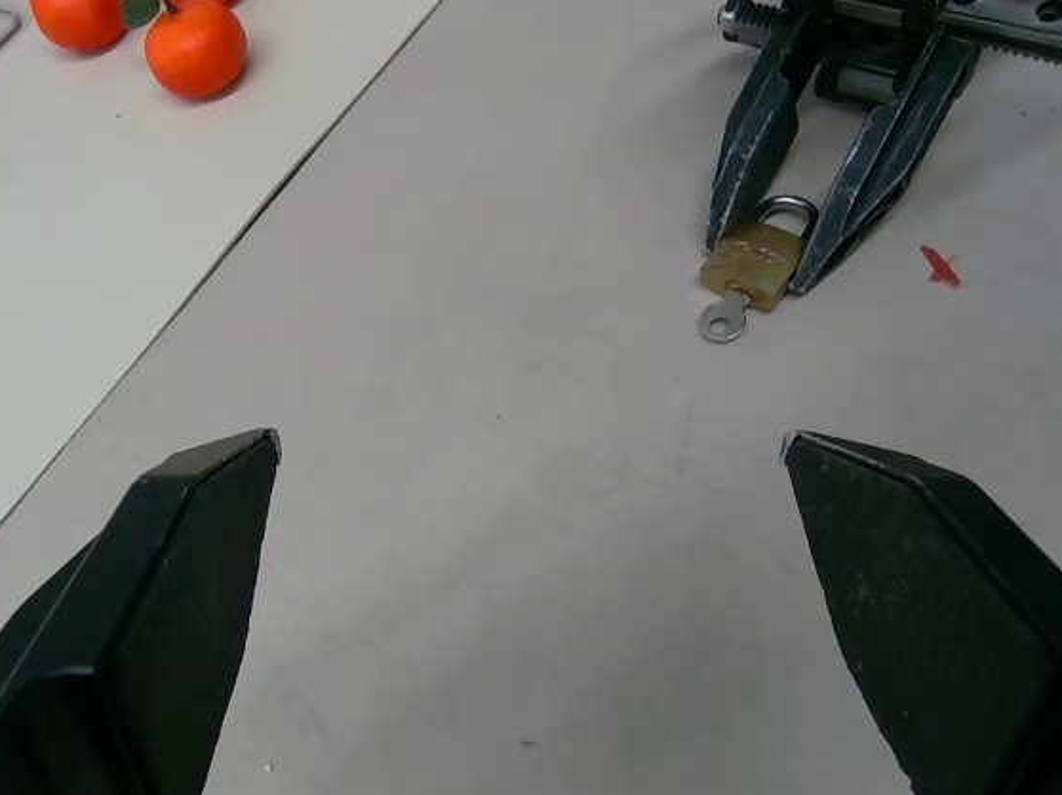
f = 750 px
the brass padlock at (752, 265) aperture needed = 2.3 cm
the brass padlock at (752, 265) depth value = 21.6 cm
